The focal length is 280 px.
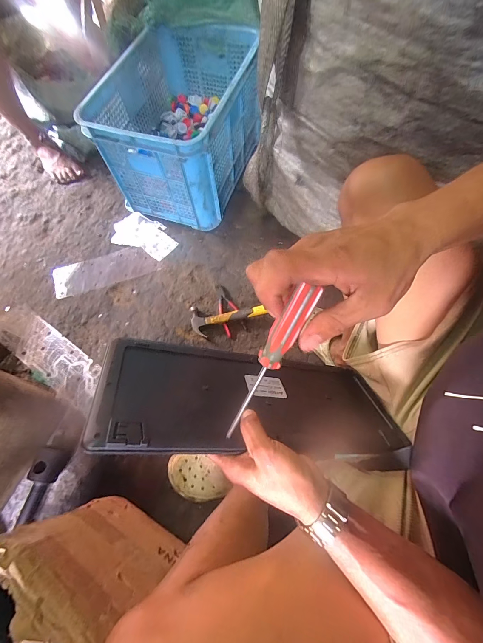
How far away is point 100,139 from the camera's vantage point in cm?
68.5

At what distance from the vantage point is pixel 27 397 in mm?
554

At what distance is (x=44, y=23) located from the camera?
2.735 ft

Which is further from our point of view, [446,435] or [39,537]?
[39,537]

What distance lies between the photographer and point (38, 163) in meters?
0.999

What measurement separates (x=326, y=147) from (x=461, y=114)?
9.31 inches

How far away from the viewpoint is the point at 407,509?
338 millimetres

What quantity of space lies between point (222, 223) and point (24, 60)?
2.776ft

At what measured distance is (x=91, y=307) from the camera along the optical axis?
0.806 metres

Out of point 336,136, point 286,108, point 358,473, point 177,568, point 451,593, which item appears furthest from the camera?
point 286,108

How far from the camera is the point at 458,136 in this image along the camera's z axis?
1.315 ft

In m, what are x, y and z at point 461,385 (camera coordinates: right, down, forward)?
(0.217, 0.063, 0.275)

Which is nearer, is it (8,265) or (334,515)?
(334,515)

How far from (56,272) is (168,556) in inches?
30.85

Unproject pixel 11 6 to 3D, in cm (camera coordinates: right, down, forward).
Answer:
(-65.8, -90.1, 79.7)

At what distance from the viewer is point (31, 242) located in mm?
880

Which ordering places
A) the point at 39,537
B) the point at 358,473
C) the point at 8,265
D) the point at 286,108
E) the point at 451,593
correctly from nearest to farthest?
1. the point at 451,593
2. the point at 39,537
3. the point at 358,473
4. the point at 286,108
5. the point at 8,265

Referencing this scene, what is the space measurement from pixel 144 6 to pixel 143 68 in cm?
13.3

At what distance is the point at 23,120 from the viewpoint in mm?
854

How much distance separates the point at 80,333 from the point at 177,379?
1.805 ft

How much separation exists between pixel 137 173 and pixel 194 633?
0.889m

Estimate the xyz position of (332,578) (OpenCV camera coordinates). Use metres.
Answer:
(0.089, 0.252, 0.273)

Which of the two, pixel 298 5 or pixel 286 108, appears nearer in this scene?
pixel 298 5
